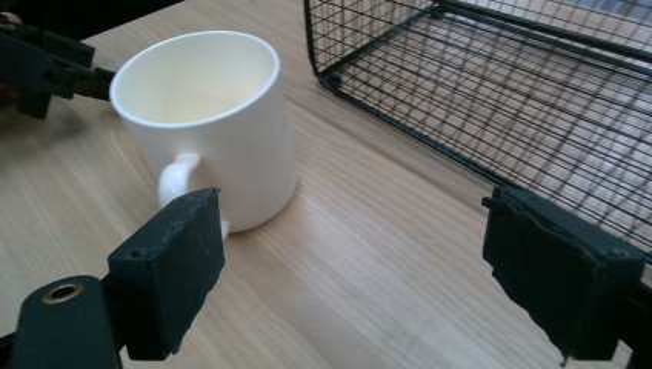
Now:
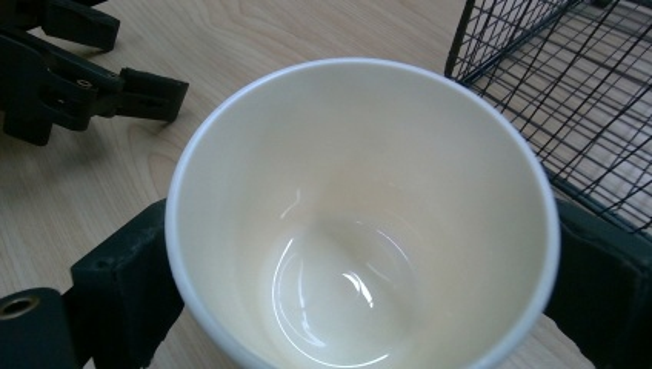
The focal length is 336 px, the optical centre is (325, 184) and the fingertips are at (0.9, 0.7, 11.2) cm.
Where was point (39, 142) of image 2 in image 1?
[40, 115]
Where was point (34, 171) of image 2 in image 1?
[34, 143]
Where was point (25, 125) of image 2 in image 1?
[34, 98]
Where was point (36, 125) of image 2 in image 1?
[40, 99]
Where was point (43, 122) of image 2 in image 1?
[46, 95]
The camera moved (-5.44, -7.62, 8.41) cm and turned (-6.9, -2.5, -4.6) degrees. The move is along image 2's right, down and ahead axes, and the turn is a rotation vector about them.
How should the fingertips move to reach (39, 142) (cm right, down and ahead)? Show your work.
Match in image 1: (40, 115)
Lens distortion: small
Corrected for the turn = (40, 115) rotated by (6.9, 2.5, 4.6) degrees = (63, 52)
Disparity in y = 52 - 142 = -90 px
Pixels from centre = 52 - 184 = -132 px
Depth = (focal length * move down - pixels from centre * move ahead) / disparity = (336 * (-7.62) - (-132) * 8.41) / (-90) = (-2560.32 - (-1110.12)) / (-90) = -1450.2 / (-90) = 16.1 cm
Right of the camera ~ -13.9 cm
Down from the camera ~ -2.0 cm
From the fingertips = (right, down, depth) - fingertips = (-13.9, -2.0, 16.1) - (0.9, 0.7, 11.2) = (-14.8, -2.7, 4.9) cm
Between the fingers? no
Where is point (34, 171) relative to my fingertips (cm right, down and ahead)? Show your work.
Match in image 1: (34, 143)
Lens distortion: small
Corrected for the turn = (34, 143) rotated by (6.9, 2.5, 4.6) degrees = (57, 81)
Disparity in y = 81 - 171 = -90 px
Pixels from centre = 81 - 184 = -103 px
Depth = (focal length * move down - pixels from centre * move ahead) / disparity = (336 * (-7.62) - (-103) * 8.41) / (-90) = (-2560.32 - (-866.23)) / (-90) = -1694.09 / (-90) = 18.8 cm
Right of the camera ~ -16.5 cm
Down from the camera ~ -0.7 cm
From the fingertips = (right, down, depth) - fingertips = (-16.5, -0.7, 18.8) - (0.9, 0.7, 11.2) = (-17.4, -1.4, 7.6) cm
Between the fingers? no
